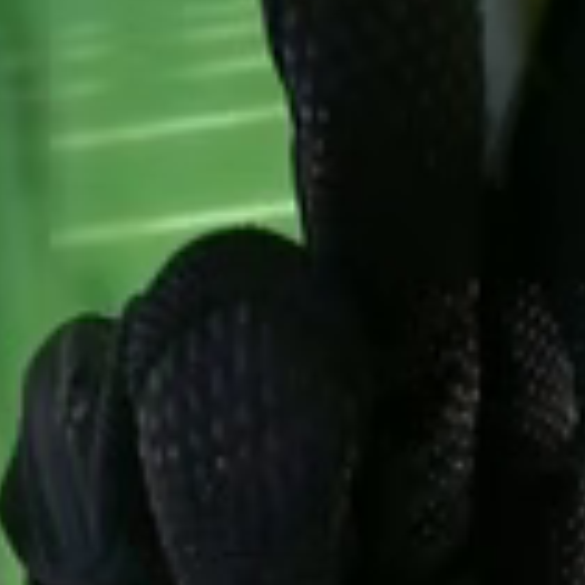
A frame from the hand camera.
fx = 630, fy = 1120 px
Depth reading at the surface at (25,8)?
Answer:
1.20 m.
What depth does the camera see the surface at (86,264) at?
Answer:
1.31 m.
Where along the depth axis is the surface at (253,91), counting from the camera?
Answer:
1.24 m.
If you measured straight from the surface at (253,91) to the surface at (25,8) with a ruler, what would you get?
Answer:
0.43 m.
